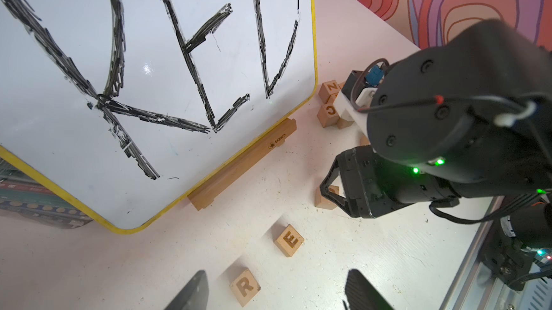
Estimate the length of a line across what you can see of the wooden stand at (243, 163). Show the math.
Real span ≈ 19.0 cm
Opposite edges: (192, 204), (296, 123)
Apparent span = √((296 − 192)² + (204 − 123)²) = 132 px
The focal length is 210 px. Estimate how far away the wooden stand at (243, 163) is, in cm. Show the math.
Distance = focal length × real span / apparent span = 210 × 19.0 / 132 = 30.2 cm
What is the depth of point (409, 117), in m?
0.123
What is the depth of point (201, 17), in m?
0.201
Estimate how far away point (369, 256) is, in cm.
32.9
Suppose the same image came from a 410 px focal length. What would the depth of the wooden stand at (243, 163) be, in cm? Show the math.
Distance = focal length × real span / apparent span = 410 × 19.0 / 132 = 59.0 cm
